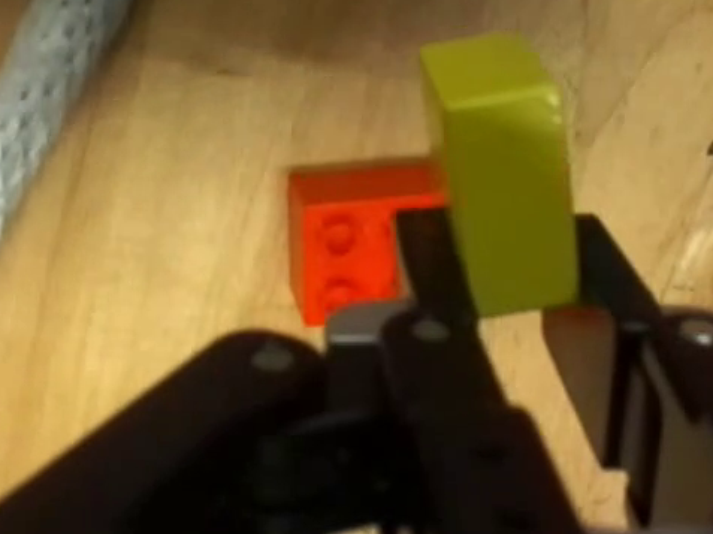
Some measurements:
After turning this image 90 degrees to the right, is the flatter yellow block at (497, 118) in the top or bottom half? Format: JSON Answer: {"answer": "bottom"}
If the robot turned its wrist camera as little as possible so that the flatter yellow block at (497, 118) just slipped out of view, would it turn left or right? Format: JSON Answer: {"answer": "left"}
